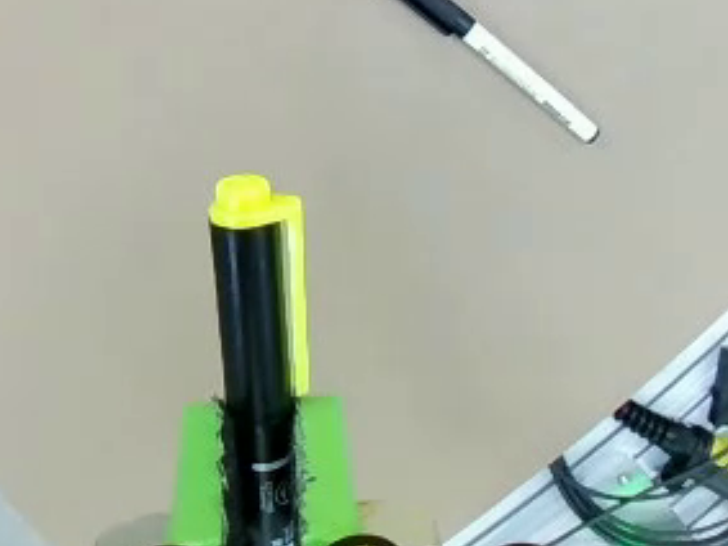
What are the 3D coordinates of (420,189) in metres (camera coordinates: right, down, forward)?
(0.030, -0.043, 0.486)

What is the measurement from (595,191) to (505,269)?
64mm

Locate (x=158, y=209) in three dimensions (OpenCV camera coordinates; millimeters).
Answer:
(-108, -33, 479)

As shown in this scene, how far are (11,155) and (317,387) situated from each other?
0.21 metres

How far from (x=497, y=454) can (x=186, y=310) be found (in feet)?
0.64

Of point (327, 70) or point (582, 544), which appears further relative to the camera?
point (582, 544)

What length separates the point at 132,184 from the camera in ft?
1.56

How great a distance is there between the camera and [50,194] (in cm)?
47.3

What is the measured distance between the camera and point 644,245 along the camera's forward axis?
0.50 m

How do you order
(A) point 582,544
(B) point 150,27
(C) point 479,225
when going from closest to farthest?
(B) point 150,27 < (C) point 479,225 < (A) point 582,544

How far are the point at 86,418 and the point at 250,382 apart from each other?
1.315ft

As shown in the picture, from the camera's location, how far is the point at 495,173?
0.49m

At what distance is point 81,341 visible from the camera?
494mm

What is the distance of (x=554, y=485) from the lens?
0.69 metres

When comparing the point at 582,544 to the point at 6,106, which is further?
the point at 582,544

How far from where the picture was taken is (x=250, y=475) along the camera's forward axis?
142 mm

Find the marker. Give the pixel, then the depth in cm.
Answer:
(490, 52), 46.4 cm

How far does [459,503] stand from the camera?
535 millimetres

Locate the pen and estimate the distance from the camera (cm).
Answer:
[258,351], 13.4 cm
